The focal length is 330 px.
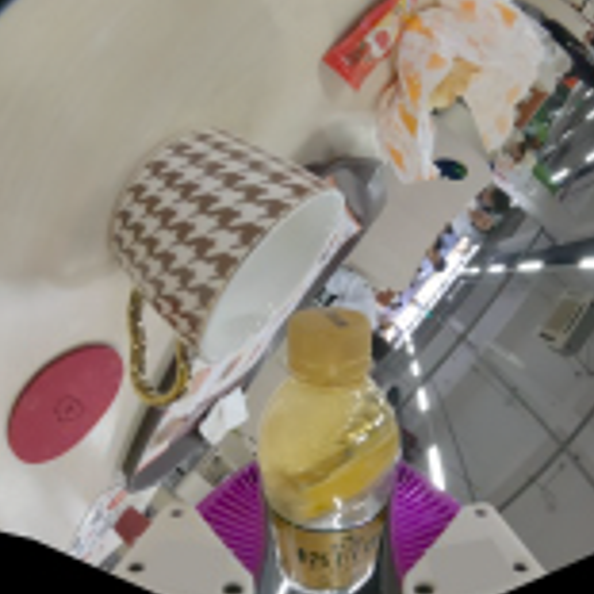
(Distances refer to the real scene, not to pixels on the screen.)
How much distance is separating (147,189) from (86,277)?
0.044 metres

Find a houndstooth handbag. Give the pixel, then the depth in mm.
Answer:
(216, 224), 91 mm

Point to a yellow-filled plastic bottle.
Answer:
(331, 442)

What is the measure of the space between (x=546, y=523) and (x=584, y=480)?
0.608 meters

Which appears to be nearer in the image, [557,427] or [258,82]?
[258,82]

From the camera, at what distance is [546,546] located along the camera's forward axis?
6.082 feet

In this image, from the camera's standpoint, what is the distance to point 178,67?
0.262 ft

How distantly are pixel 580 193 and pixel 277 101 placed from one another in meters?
7.581

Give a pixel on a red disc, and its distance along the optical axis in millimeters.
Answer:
(67,400), 136 millimeters

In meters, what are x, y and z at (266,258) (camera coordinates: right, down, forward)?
(-0.009, -0.012, 0.101)

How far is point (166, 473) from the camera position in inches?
13.92

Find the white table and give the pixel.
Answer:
(55,136)

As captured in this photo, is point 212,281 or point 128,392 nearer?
point 212,281

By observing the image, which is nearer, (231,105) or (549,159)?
(231,105)

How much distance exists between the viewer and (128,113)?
79mm

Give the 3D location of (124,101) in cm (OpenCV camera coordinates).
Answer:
(-5.2, -5.8, 7.4)

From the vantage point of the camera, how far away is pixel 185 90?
9.1cm

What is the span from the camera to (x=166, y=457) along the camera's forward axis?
0.367m

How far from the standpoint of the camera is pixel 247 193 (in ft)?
0.313

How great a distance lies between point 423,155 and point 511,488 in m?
4.336

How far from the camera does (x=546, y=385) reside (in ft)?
11.481
